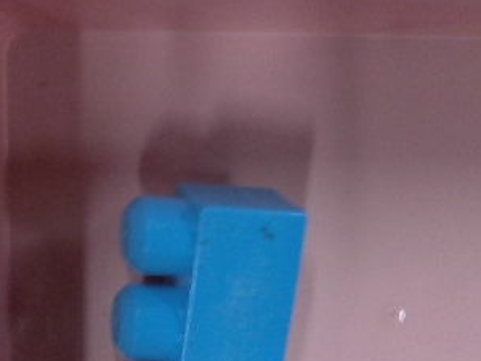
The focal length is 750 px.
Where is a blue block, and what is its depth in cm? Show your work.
Pixel: (202, 332)
Edge pixels: (112, 313), (287, 334)
Size in the image = sqrt((287 - 112)^2 + (334 - 313)^2) = 176 px
True size: about 6.1 cm
Distance from the camera = focal length * true size / size in the image = 750 * 6.1 / 176 = 26.0 cm
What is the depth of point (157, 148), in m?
0.288
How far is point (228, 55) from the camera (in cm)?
28.4
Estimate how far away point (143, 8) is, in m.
0.241
